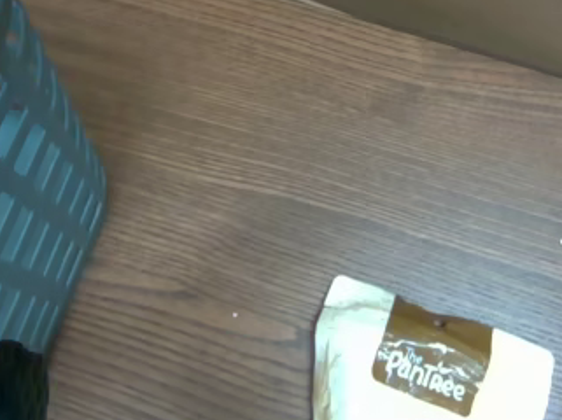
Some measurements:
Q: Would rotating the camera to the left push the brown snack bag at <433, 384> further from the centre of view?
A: Yes
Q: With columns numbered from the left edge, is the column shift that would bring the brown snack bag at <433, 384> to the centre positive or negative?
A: Negative
